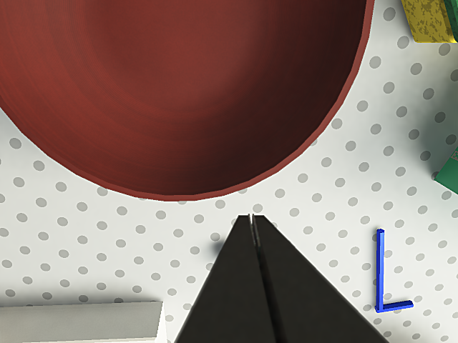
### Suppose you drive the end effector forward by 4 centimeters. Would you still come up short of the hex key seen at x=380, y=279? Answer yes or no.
Yes.

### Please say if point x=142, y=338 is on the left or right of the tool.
left

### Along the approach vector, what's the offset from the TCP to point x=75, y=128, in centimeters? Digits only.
4.8

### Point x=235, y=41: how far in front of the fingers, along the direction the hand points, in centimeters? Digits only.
6.7

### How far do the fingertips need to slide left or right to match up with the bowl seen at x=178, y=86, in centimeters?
left: 3.0

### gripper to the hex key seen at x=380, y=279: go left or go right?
right

